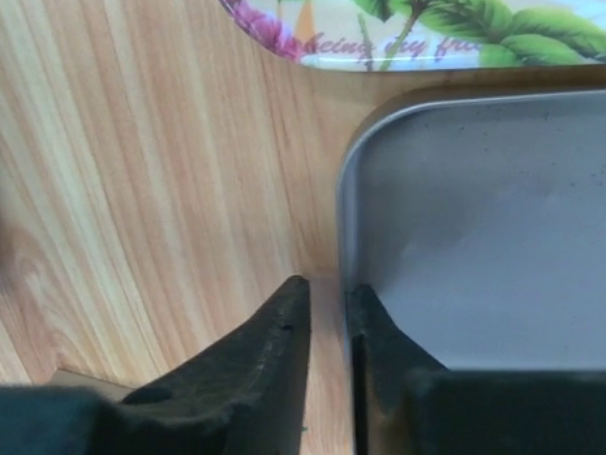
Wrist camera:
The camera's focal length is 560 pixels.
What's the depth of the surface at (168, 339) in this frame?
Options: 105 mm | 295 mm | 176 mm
176 mm
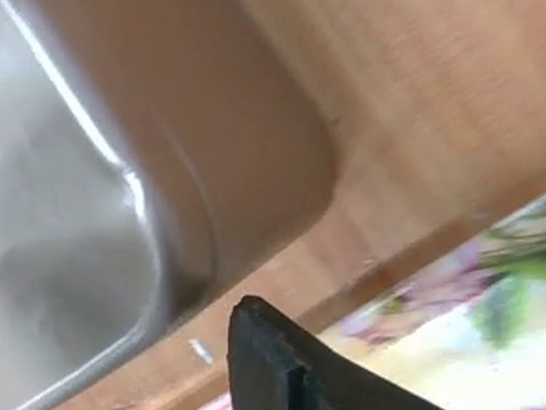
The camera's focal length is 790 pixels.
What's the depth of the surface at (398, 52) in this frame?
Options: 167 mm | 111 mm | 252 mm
167 mm
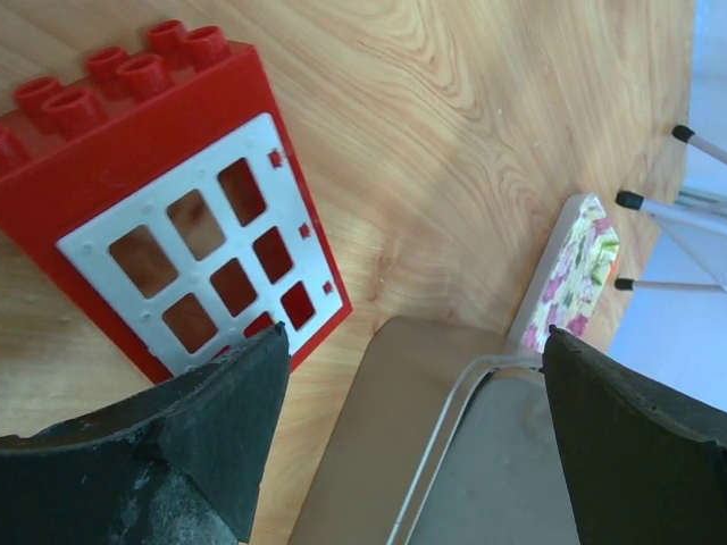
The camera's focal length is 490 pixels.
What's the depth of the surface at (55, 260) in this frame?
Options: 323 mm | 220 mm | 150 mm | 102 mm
102 mm
